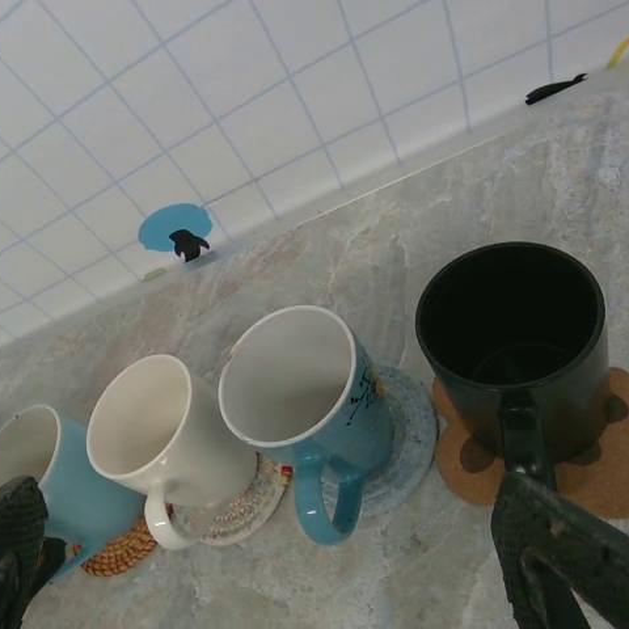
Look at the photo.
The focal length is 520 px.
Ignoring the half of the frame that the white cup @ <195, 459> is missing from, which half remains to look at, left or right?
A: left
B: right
A
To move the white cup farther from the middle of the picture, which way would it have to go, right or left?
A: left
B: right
A
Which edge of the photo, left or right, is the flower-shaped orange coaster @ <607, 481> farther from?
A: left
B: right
A
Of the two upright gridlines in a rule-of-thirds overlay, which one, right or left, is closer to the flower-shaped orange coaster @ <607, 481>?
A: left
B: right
B
